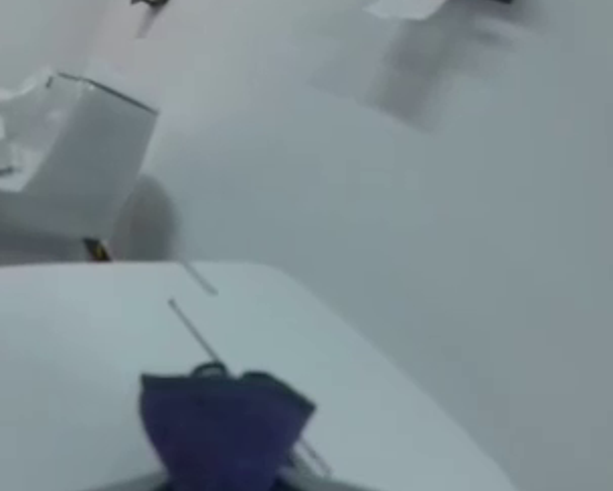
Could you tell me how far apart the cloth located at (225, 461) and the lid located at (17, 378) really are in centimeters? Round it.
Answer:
About 10 cm.
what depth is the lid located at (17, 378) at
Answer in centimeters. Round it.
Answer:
8 cm from the camera.
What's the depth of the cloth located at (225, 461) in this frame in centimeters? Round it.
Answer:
7 cm from the camera.
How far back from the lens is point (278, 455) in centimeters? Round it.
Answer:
Estimated at 8 cm.
